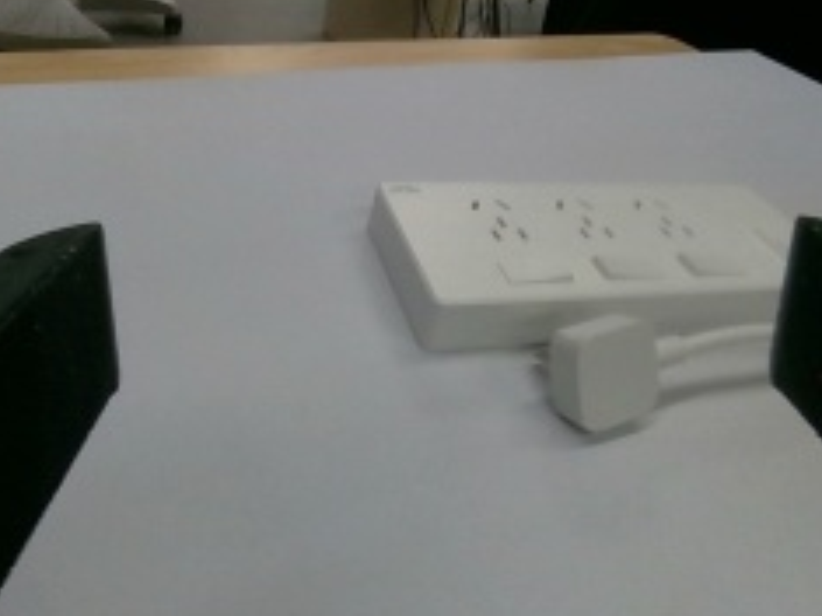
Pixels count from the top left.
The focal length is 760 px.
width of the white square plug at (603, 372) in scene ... 1.6 in
